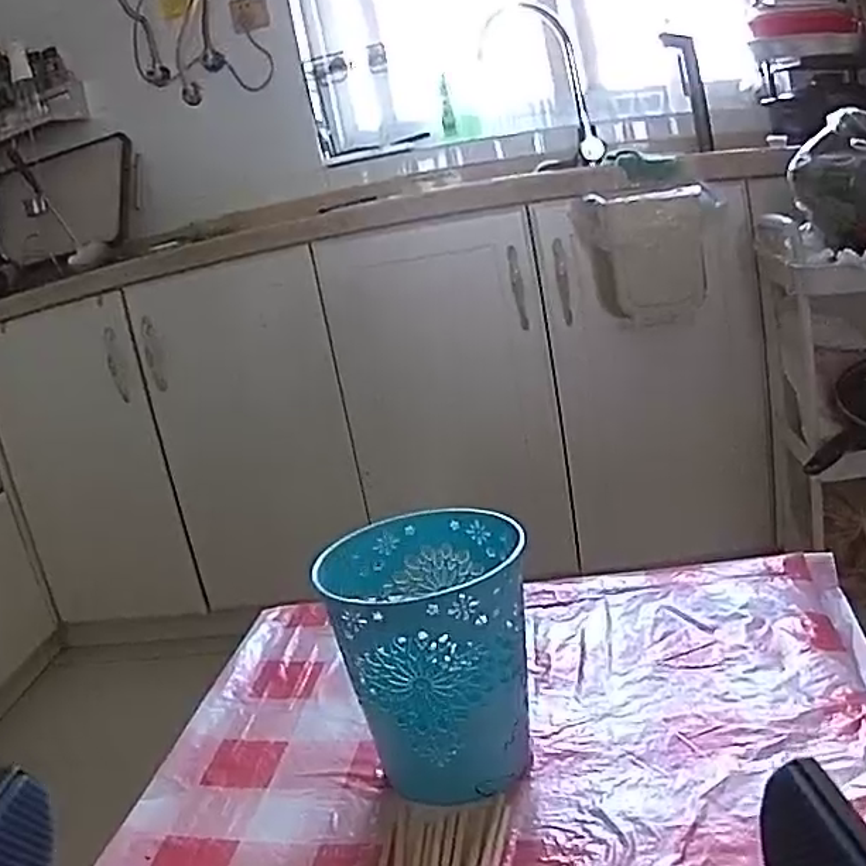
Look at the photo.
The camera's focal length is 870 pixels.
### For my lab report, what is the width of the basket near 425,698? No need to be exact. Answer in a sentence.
From the image, the width of the basket near 425,698 is estimated at 0.11m.

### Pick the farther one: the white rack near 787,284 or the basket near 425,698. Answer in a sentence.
Between the basket near 425,698 and the white rack near 787,284, the one that lies farther from the camera is the white rack.

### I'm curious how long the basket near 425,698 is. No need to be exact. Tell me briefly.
Lengthwise, the basket near 425,698 comes in at around 0.19m.

